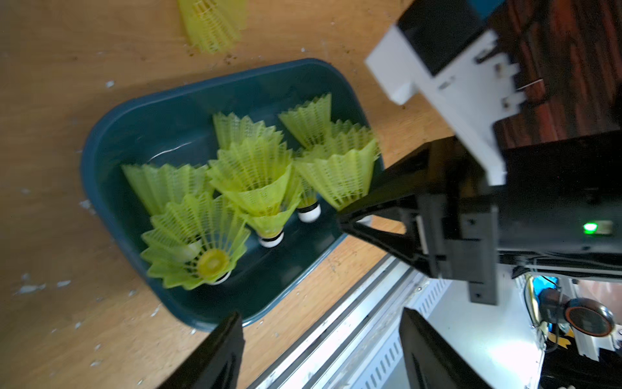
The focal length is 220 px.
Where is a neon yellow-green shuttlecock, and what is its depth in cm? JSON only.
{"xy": [197, 237], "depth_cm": 17.5}
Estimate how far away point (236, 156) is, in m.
0.19
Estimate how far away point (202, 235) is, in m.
0.17
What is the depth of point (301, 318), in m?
0.26
